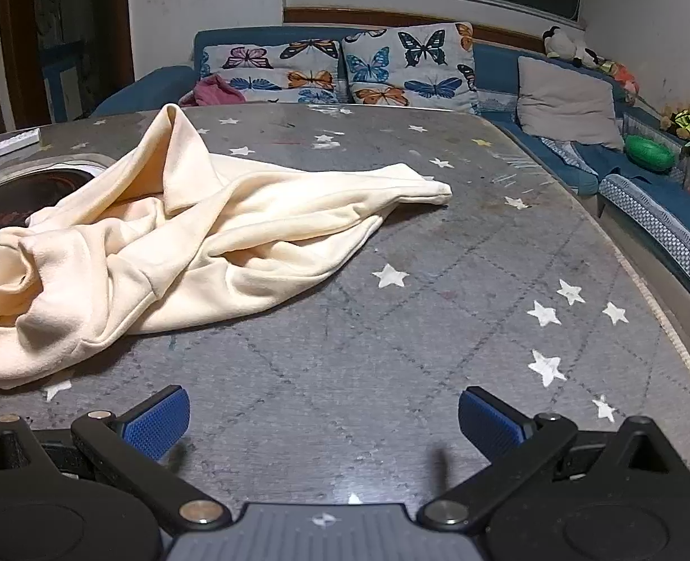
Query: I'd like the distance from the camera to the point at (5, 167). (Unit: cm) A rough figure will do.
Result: 43 cm, roughly.
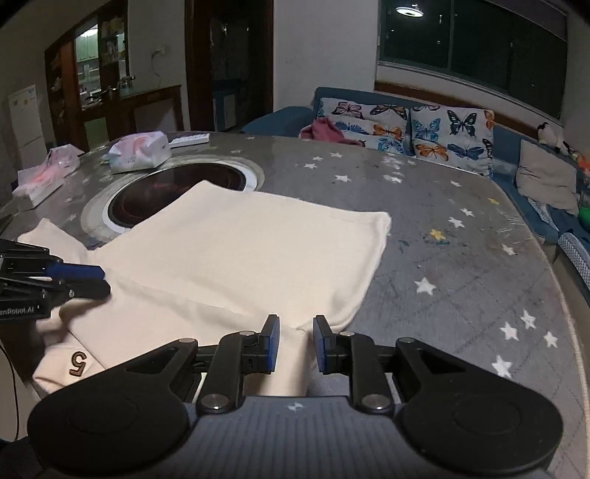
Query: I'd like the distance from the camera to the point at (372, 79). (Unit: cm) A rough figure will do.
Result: 168 cm, roughly.
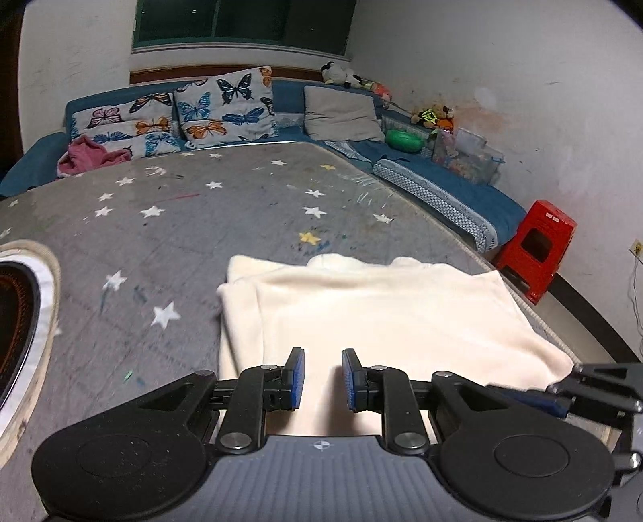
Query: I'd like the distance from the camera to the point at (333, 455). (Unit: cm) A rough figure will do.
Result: 6 cm, roughly.
